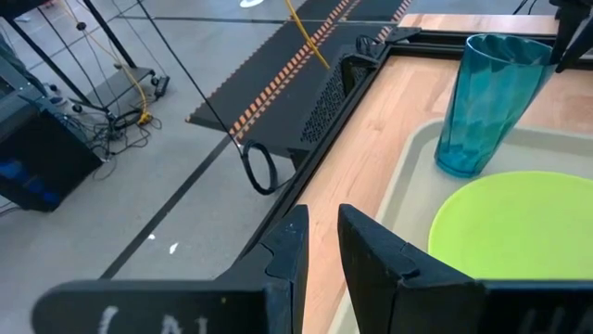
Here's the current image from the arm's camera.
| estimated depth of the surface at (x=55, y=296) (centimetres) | 3 |
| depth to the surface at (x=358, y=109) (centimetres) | 54 |
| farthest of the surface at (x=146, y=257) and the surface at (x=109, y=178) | surface at (x=109, y=178) |
